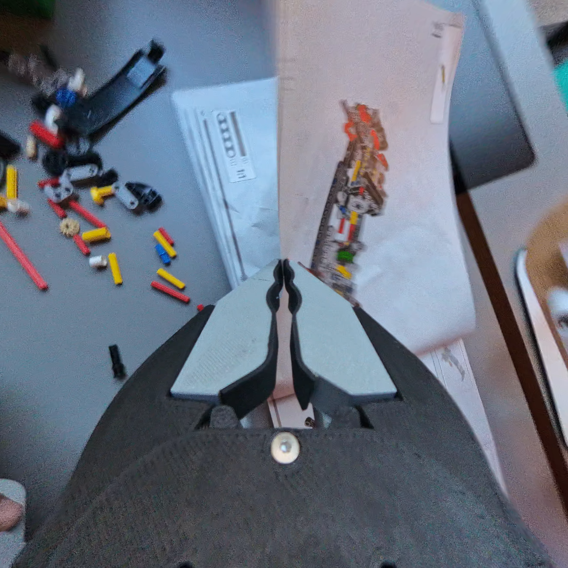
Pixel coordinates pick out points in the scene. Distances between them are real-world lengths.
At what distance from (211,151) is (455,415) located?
0.223 metres

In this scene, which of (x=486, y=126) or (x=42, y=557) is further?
(x=486, y=126)

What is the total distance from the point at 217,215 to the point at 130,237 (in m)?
0.071

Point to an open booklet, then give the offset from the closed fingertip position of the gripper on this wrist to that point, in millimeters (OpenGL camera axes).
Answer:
[399,261], offset (97, 5, -46)

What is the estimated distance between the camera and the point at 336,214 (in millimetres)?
169

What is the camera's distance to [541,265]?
0.564 ft

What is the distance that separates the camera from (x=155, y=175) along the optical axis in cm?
19.5

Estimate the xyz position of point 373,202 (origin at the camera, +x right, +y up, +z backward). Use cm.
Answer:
(6.9, 6.2, -18.3)

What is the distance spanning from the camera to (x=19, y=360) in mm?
174

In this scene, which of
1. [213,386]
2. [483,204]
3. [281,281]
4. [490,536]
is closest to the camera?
[490,536]

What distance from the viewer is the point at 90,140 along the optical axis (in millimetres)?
188

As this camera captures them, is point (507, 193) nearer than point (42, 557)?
No

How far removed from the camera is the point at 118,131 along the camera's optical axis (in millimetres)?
192

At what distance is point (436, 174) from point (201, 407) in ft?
0.813

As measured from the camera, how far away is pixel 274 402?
199 mm

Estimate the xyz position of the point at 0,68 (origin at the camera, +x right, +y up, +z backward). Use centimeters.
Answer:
(-21.4, 16.3, -18.0)

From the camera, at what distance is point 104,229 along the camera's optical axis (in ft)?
0.596

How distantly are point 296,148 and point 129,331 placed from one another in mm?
181
